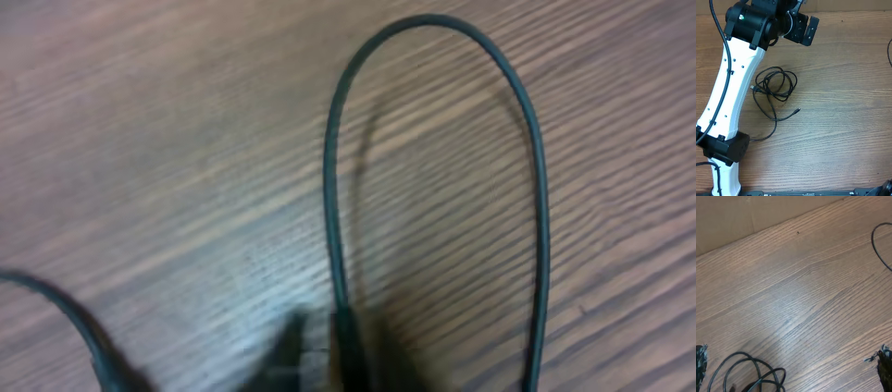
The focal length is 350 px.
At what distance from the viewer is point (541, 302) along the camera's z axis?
131 millimetres

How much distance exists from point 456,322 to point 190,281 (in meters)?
0.103

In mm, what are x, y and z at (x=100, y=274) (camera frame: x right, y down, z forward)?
(-98, 32, 139)

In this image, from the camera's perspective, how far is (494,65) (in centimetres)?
16.7

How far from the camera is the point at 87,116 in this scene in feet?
0.533

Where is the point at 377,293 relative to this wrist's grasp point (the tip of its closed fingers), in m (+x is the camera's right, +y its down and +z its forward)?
(0.013, 0.003, 0.040)

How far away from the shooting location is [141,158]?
155 mm

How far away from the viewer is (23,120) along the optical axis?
0.162 meters

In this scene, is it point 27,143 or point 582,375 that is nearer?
point 582,375

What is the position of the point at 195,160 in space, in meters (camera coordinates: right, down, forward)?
(-0.065, -0.015, 0.154)

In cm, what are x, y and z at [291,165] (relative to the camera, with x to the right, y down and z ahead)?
(-2.3, -1.2, 15.2)

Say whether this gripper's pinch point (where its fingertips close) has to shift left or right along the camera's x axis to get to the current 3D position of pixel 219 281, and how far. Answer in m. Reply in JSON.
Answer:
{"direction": "left", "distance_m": 0.049}

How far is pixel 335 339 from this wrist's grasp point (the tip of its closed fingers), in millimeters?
40

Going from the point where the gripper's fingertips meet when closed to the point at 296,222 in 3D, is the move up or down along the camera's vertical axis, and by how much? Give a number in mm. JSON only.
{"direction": "up", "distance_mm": 23}

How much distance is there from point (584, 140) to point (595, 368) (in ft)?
0.301

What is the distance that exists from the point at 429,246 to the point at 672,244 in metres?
0.096

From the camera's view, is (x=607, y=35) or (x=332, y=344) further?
(x=607, y=35)

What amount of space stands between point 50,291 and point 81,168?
0.053 m

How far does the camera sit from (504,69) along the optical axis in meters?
0.161

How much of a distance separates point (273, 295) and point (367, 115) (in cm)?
8.7

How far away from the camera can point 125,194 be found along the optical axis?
15.0cm

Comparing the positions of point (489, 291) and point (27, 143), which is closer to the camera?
point (489, 291)

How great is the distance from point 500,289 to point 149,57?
0.191 metres

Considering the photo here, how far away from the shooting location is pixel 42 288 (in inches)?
5.40

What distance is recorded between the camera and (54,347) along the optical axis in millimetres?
131
